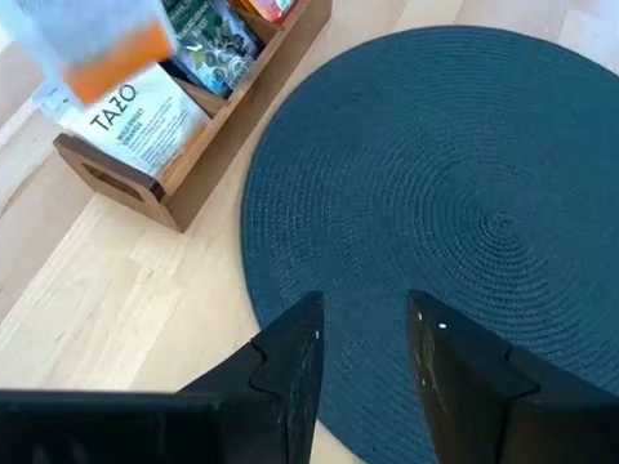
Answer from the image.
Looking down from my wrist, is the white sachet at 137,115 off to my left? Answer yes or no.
Yes.
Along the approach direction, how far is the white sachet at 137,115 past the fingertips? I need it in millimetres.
162
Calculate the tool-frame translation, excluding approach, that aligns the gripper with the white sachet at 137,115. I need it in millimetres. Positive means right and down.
(-117, -39)
